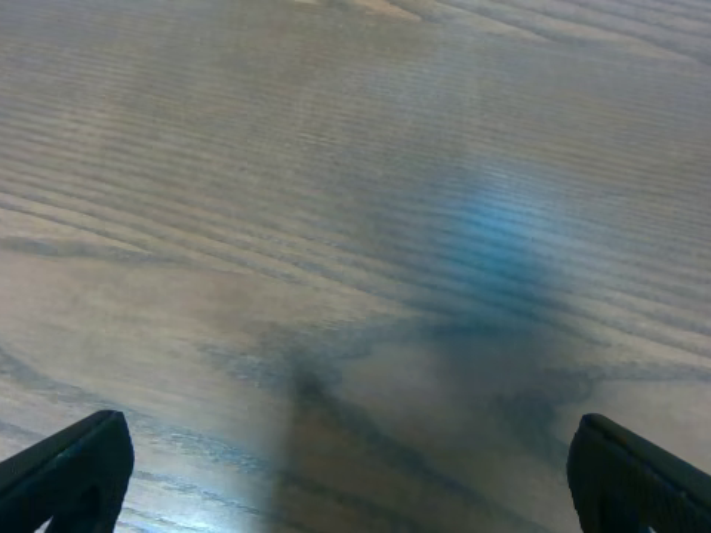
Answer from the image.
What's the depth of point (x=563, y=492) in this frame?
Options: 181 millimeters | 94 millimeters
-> 181 millimeters
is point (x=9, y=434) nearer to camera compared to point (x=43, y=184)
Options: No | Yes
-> Yes
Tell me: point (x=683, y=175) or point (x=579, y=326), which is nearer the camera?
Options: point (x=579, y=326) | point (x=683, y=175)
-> point (x=579, y=326)
